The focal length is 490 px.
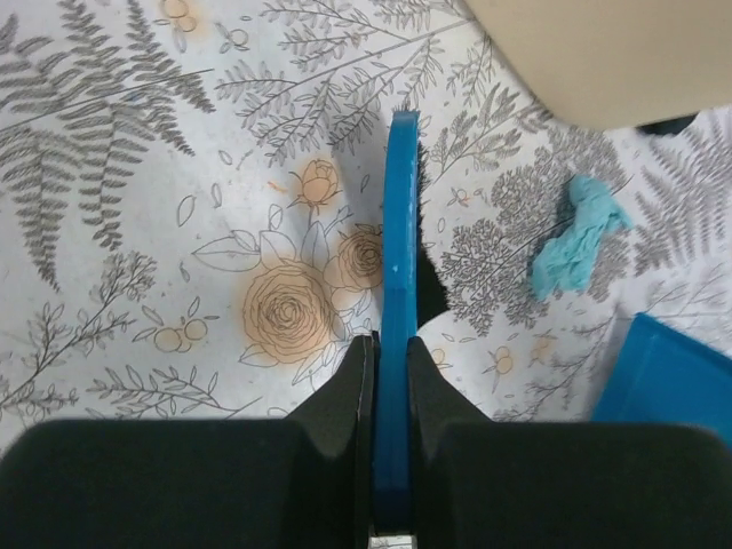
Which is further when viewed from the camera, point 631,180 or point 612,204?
point 631,180

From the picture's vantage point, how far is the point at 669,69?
0.656ft

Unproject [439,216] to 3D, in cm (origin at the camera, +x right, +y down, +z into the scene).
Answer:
(3.7, -2.9, 24.2)

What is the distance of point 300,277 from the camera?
21.3 cm

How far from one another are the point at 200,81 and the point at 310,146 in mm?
49

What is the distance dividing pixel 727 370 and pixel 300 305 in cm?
24.9

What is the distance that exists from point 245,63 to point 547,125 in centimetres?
16.6

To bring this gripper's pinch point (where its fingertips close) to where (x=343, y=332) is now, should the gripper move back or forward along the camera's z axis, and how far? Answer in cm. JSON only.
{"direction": "forward", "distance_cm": 7.2}

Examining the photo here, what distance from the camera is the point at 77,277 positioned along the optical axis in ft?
0.587

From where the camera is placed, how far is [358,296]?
8.82 inches

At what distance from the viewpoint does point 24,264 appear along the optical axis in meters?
0.172

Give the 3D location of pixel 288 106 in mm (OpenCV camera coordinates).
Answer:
(-32, -70, 210)

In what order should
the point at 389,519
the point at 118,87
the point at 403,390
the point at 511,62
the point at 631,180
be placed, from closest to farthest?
the point at 389,519, the point at 403,390, the point at 118,87, the point at 511,62, the point at 631,180

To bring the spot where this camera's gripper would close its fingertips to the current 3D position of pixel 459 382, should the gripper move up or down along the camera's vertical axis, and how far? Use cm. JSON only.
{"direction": "down", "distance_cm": 3.5}

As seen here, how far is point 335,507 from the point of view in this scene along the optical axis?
0.055m

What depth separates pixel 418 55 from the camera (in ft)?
0.774

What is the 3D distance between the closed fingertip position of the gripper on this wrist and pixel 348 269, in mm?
78

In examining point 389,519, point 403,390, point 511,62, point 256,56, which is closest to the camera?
point 389,519

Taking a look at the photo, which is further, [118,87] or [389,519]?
[118,87]

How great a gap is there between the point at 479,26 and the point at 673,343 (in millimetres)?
213

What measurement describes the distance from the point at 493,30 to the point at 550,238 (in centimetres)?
11.5

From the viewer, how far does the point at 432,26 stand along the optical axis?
23.9 centimetres

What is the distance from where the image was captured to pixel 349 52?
0.724 feet

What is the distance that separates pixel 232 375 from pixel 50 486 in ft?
0.567

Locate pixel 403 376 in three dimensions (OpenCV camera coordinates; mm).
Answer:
(9, 23, 112)

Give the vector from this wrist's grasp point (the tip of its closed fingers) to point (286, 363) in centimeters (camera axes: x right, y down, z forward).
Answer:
(-4.2, 1.7, 6.2)
